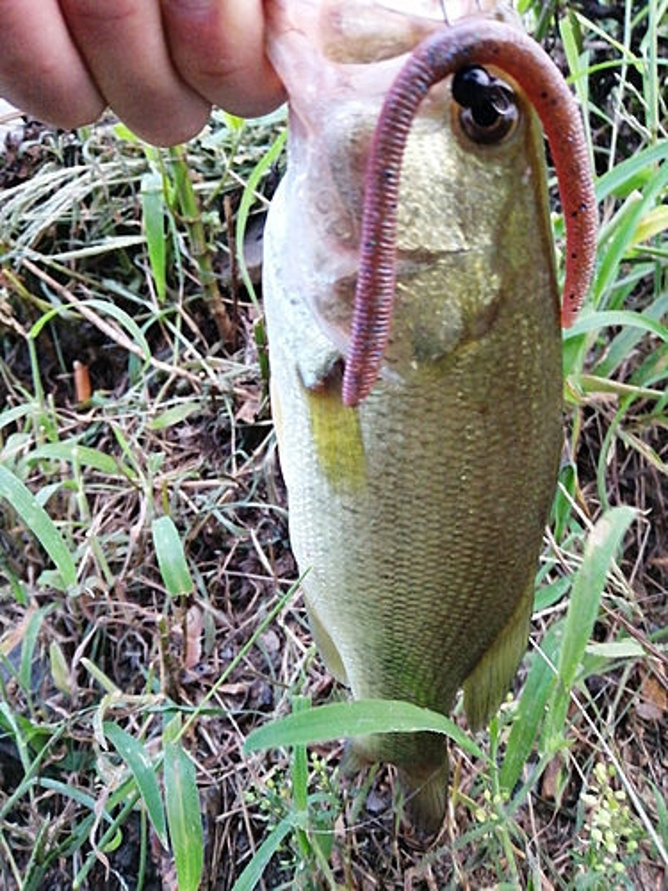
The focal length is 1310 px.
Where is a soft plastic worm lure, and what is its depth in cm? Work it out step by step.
Pixel: (389, 177)
Edges: (342, 398), (535, 45)
Size in pixels = sqrt((535 - 342)**2 + (398 - 45)**2) = 402 px
Real size ~ 8.0 cm
Distance = focal length * real size / size in pixels = 1310 * 8.0 / 402 = 26.1 cm
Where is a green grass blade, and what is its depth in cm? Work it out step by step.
Pixel: (357, 724)
Edges: (248, 736), (453, 722)
Size in pixels = sqrt((453 - 248)**2 + (736 - 722)**2) = 205 px
Real size ~ 5.2 cm
Distance = focal length * real size / size in pixels = 1310 * 5.2 / 205 = 33.2 cm
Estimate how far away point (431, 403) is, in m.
0.320
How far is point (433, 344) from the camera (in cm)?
31.6
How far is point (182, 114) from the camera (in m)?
0.315
